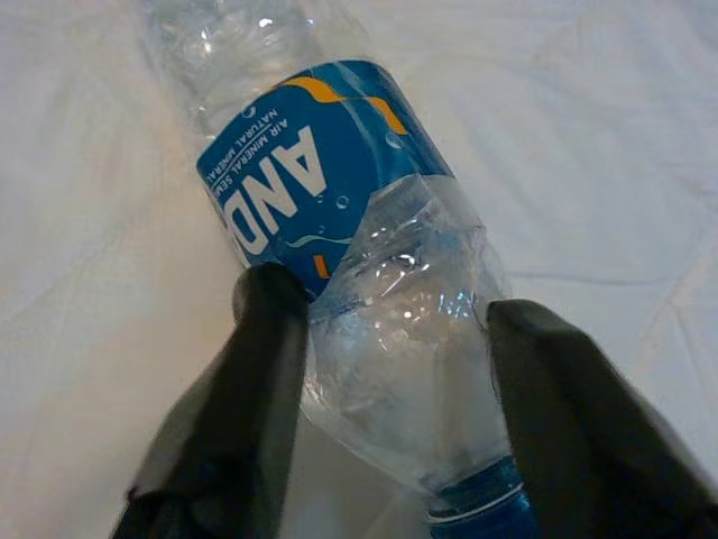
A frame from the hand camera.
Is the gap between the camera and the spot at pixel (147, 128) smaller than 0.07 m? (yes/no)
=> no
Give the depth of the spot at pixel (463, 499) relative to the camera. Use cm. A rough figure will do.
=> Roughly 10 cm.
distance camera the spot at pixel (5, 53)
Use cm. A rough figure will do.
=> That's 16 cm.
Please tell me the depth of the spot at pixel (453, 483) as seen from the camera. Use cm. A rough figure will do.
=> The camera is 10 cm from the spot at pixel (453, 483).
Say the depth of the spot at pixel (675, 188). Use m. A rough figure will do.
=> Maybe 0.16 m.
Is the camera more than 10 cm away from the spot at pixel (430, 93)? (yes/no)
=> yes
